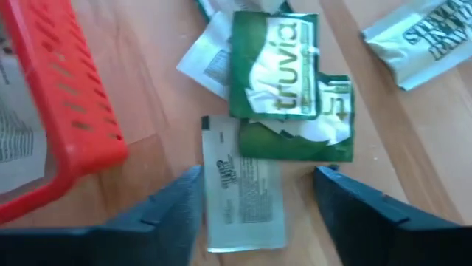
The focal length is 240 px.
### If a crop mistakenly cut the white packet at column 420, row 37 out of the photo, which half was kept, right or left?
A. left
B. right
A. left

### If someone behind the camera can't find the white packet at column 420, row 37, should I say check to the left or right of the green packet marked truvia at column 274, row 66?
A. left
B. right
B. right

